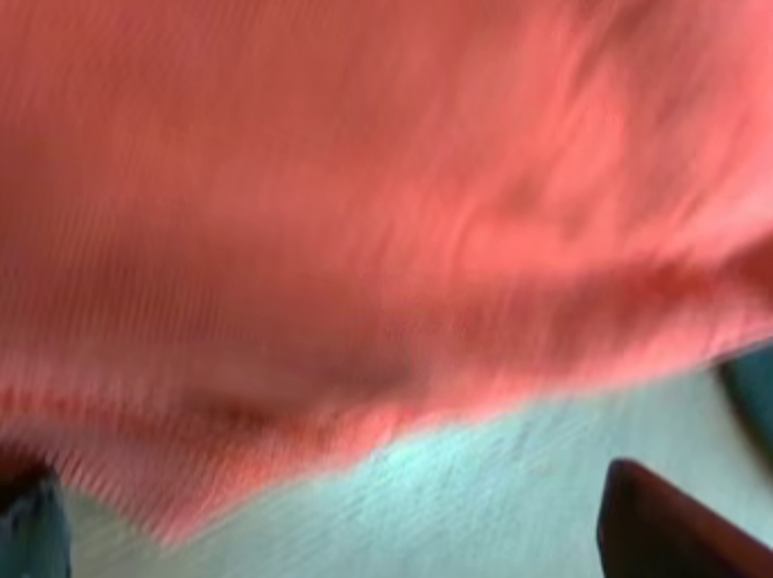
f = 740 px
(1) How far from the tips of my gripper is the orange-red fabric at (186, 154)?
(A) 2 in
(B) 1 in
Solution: A
